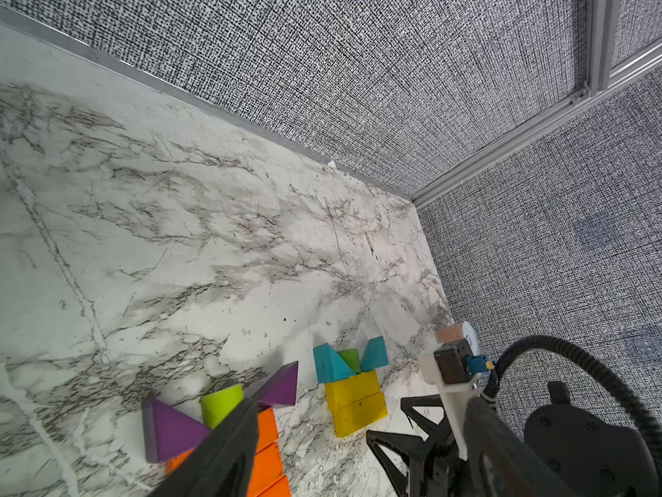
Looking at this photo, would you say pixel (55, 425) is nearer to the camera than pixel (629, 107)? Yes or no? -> yes
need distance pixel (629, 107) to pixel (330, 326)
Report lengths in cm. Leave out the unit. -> 73.4
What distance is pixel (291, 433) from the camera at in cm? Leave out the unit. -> 29.4
